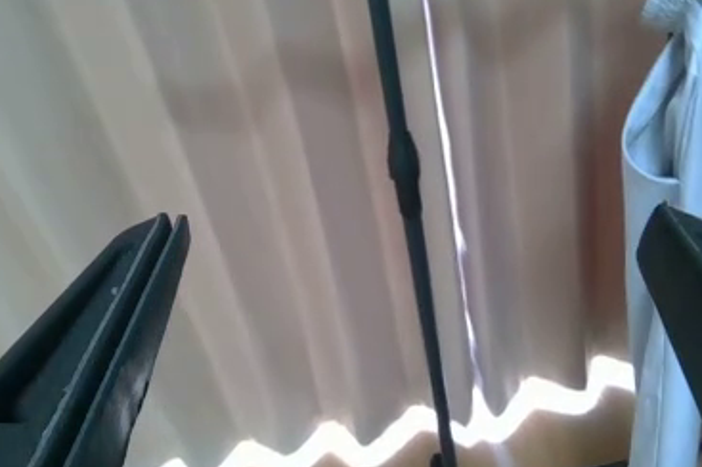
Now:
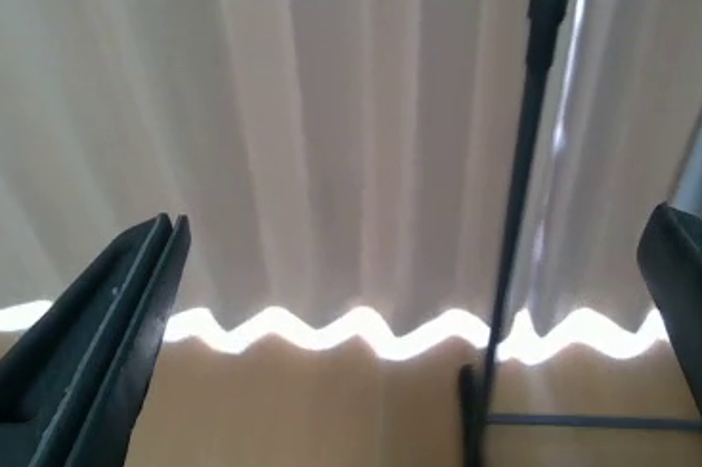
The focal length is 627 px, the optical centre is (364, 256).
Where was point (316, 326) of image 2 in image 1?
[287, 452]
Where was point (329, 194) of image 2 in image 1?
[271, 330]
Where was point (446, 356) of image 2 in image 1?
[417, 452]
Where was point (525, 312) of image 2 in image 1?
[477, 395]
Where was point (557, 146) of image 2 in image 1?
[460, 248]
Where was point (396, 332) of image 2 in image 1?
[363, 440]
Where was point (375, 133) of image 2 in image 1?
[299, 269]
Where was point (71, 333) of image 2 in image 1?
on the gripper
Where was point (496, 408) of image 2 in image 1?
out of view
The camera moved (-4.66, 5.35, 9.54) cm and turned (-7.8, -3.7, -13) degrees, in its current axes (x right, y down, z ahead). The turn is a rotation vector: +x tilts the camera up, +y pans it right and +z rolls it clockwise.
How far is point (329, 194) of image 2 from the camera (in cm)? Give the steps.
Match in image 1: (271, 330)
Lens distortion: small
Without the rotation = (271, 330) rotated by (7.8, 3.7, 13) degrees = (308, 227)
Shift in y = 227 − 194 = 33 px
Pixels from centre = 227 − 256 = -29 px
Depth = (focal length × move down − pixels from centre × move ahead) / shift = (627 × 5.35 − (-29) × 9.54) / 33 = (3354.45 − (-276.66)) / 33 = 3631.11 / 33 = 110.0 cm
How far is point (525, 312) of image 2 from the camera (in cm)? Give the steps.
Match in image 1: (477, 395)
Lens distortion: small
Without the rotation = (477, 395) rotated by (7.8, 3.7, 13) degrees = (491, 335)
Shift in x = 491 − 525 = -34 px
Pixels from centre = 491 − 364 = 127 px
Depth = (focal length × move right − pixels from centre × move ahead) / shift = (627 × (-4.66) − 127 × 9.54) / (-34) = (-2921.82 − 1211.58) / (-34) = -4133.4 / (-34) = 121.6 cm
